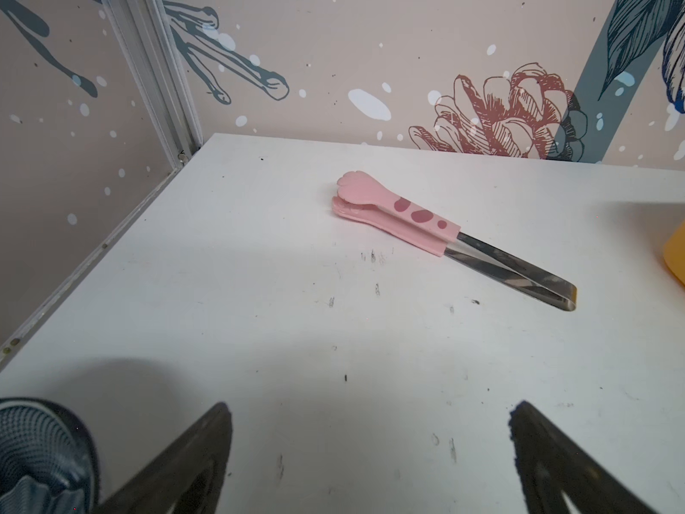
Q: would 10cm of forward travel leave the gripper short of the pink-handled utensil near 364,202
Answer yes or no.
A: Yes
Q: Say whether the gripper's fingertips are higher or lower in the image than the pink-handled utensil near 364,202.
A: Lower
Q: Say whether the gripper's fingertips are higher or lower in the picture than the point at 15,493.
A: Higher
